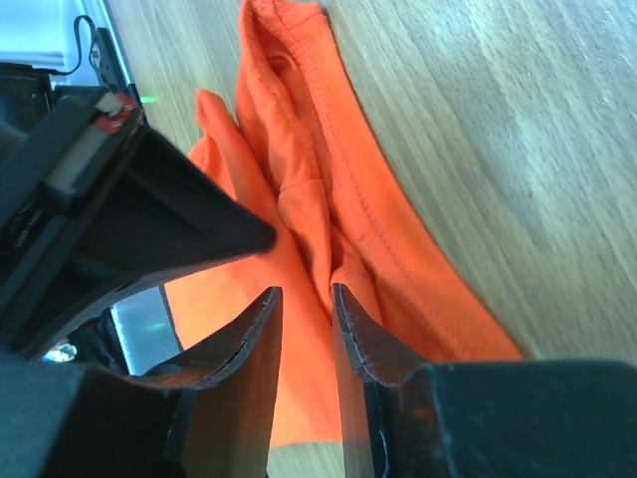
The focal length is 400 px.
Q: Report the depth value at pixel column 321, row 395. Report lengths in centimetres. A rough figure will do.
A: 20
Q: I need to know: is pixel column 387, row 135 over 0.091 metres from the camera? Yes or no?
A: yes
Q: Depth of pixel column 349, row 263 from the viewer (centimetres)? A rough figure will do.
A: 18
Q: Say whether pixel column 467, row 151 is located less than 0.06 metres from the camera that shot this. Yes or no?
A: no
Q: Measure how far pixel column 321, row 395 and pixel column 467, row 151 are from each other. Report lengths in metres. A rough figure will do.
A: 0.14
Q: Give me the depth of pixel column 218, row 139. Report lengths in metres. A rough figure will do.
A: 0.22
